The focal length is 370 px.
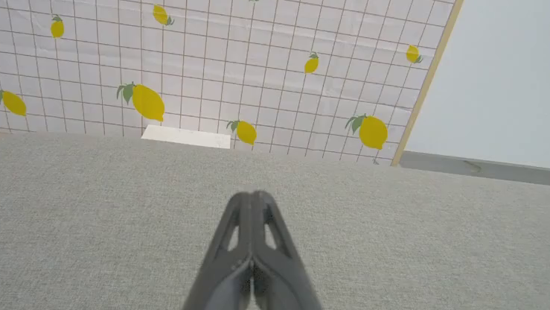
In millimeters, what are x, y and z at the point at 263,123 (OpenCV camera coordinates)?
(-30, -83, 964)

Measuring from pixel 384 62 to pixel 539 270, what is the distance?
66.8cm

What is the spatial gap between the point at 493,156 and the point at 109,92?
1230mm

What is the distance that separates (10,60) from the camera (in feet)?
2.699

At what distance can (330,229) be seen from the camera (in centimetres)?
32.9

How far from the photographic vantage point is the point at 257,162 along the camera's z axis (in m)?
0.428

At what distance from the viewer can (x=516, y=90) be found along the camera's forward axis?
118.5 cm

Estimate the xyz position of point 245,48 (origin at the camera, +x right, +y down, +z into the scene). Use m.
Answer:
(-0.069, -0.249, 0.868)

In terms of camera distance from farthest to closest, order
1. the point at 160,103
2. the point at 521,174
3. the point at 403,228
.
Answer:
the point at 521,174, the point at 160,103, the point at 403,228

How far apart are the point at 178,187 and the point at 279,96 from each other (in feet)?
2.027

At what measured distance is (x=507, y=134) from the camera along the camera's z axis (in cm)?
125.9

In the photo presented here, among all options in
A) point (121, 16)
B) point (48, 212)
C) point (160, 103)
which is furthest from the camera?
point (160, 103)

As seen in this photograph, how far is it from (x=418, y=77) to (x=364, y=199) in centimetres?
65.6

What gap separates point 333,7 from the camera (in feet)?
2.768

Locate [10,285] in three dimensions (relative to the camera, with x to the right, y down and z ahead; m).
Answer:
(-0.178, 0.087, 0.221)

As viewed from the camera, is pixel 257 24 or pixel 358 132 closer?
pixel 257 24

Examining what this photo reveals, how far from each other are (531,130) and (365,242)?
1213 millimetres

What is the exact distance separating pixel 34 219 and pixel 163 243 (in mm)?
112

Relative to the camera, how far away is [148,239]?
27.9 cm

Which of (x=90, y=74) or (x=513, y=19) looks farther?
(x=513, y=19)

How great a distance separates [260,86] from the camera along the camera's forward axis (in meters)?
0.915

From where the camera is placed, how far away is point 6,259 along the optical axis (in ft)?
0.783

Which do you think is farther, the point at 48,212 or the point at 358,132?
the point at 358,132
